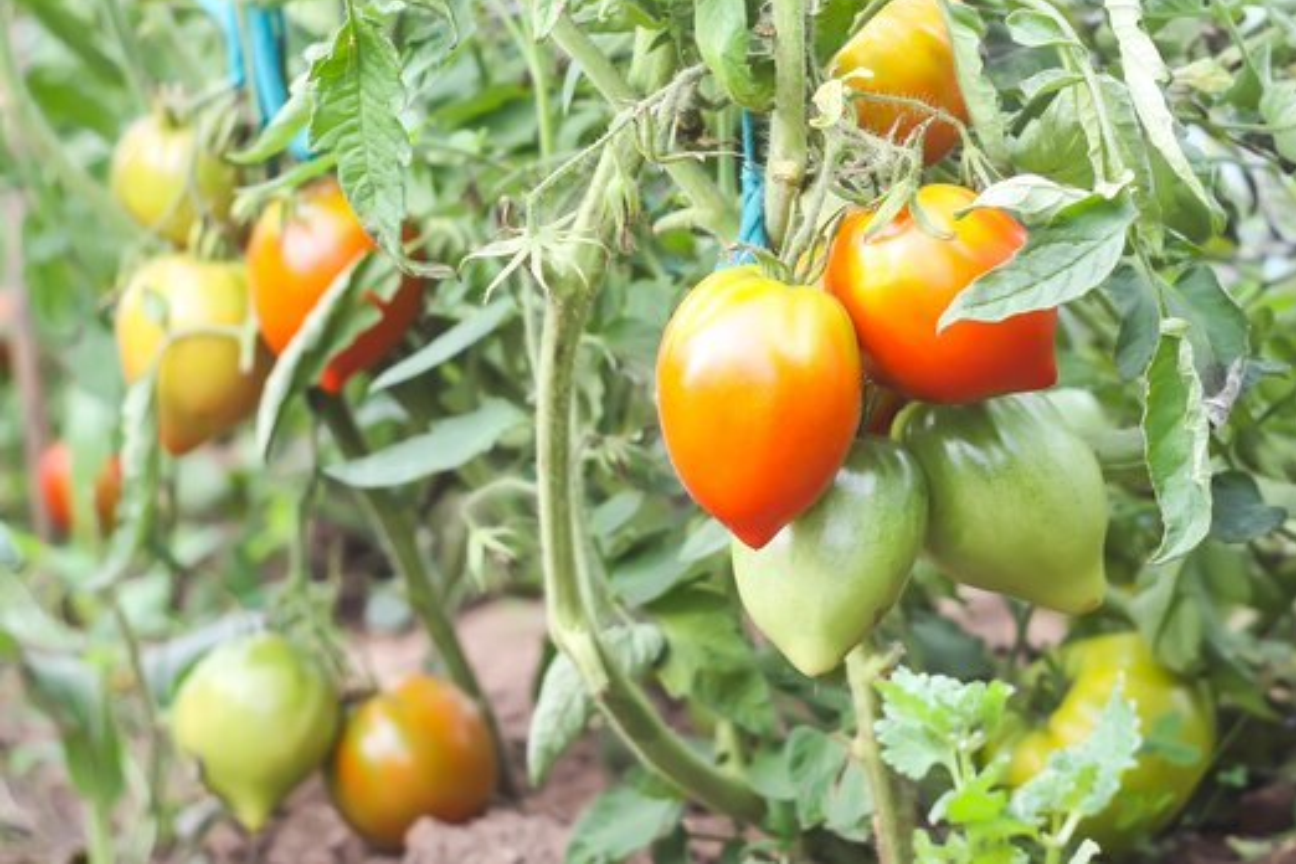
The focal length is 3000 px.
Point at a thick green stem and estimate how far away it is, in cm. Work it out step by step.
Pixel: (415, 574)
Opposite edges: (321, 391), (510, 788)
Apparent span = √((510 − 321)² + (788 − 391)²) = 440 px
Real span ≈ 20.3 cm
Depth = focal length × real span / apparent span = 3000 × 20.3 / 440 = 138.4 cm
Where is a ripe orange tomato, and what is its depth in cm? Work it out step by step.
Pixel: (758, 398)
Opposite edges: (758, 269), (758, 547)
Apparent span = 547 − 269 = 278 px
Real span ≈ 8.1 cm
Depth = focal length × real span / apparent span = 3000 × 8.1 / 278 = 87.4 cm
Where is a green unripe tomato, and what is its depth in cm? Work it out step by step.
Pixel: (837, 559)
Opposite edges: (778, 649), (909, 458)
Apparent span = √((909 − 778)² + (649 − 458)²) = 232 px
Real span ≈ 7.0 cm
Depth = focal length × real span / apparent span = 3000 × 7.0 / 232 = 90.5 cm
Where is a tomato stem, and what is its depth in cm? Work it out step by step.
Pixel: (567, 522)
Opposite edges: (607, 145), (686, 795)
Apparent span = √((686 − 607)² + (795 − 145)²) = 655 px
Real span ≈ 22.7 cm
Depth = focal length × real span / apparent span = 3000 × 22.7 / 655 = 104.0 cm
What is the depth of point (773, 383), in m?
0.86
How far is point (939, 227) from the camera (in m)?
0.87
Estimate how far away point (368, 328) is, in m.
1.25
